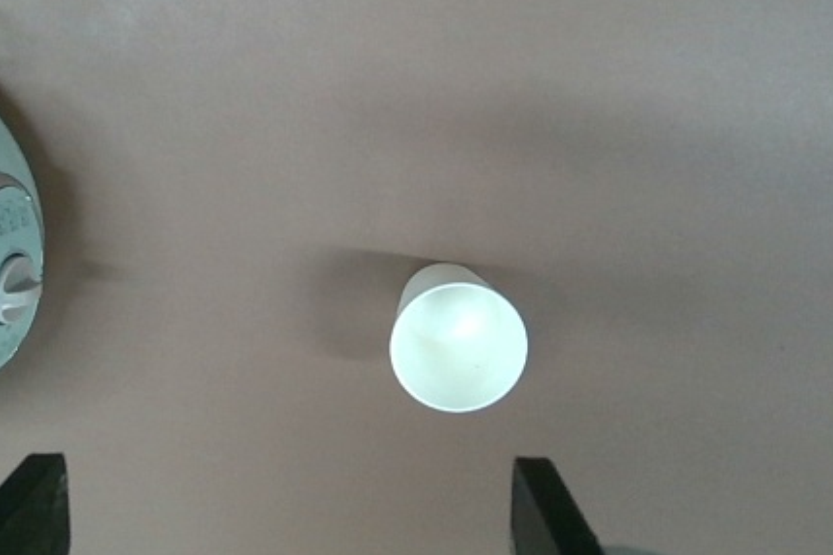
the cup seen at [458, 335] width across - 8 cm.
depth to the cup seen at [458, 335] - 43 cm.
